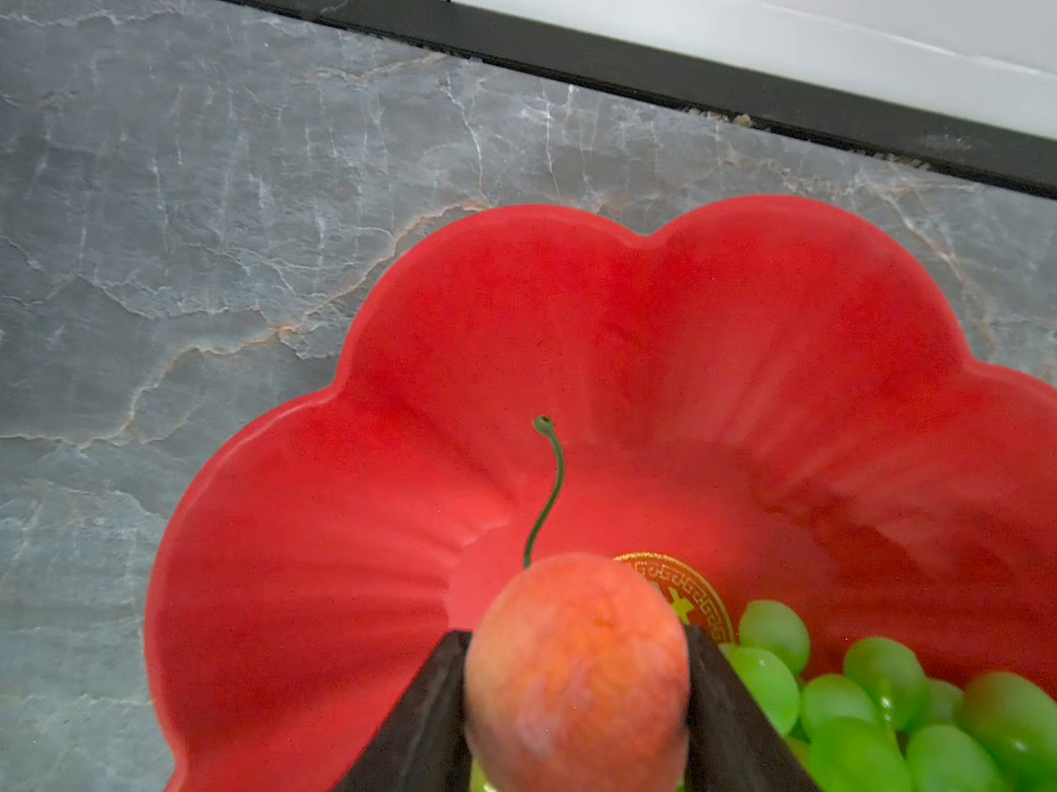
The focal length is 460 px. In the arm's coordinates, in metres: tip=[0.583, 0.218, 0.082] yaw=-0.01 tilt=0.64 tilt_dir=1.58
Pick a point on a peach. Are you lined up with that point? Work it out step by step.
Peach: pixel (575, 672)
Where the gripper would land if it went straight down: (567, 652)
Offset right in the image ≈ 0.002 m
Offset up in the image ≈ 0.005 m (measured parallel to the ground, though from here the point appears below the landing spot)
Image right, in the arm's axes = (cos(yaw), sin(yaw)) = (cos(-0.01), sin(-0.01)) = (1.000, -0.010)
Image up, in the arm's axes = (-sin(yaw), cos(yaw)) = (0.010, 1.000)
Move = offset right × image right + offset up × image up = 0.002 × (1.000, -0.010) + 0.005 × (0.010, 1.000) = (0.002, 0.005) m
Target = tip + move = (0.583, 0.218) + (0.002, 0.005) = (0.585, 0.223) m
Distance to move = √(0.002² + 0.005²) = 0.005 m
Lined up (within 0.02 m)? 0.005 < 0.02, so yes
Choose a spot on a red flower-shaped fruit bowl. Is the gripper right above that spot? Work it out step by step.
Red flower-shaped fruit bowl: pixel (800, 444)
Where the gripper would land if it went straight down: (567, 652)
Offset right in the image ≈ 0.075 m
Offset up in the image ≈ 0.042 m
Image right, in the arm's axes = (cos(yaw), sin(yaw)) = (cos(-0.01), sin(-0.01)) = (1.000, -0.010)
Image up, in the arm's axes = (-sin(yaw), cos(yaw)) = (0.010, 1.000)
Move = offset right × image right + offset up × image up = 0.075 × (1.000, -0.010) + 0.042 × (0.010, 1.000) = (0.075, 0.041) m
Target = tip + move = (0.583, 0.218) + (0.075, 0.041) = (0.658, 0.259) m
Distance to move = √(0.075² + 0.041²) = 0.085 m
Lined up (within 0.02 m)? 0.085 ≥ 0.02, so no
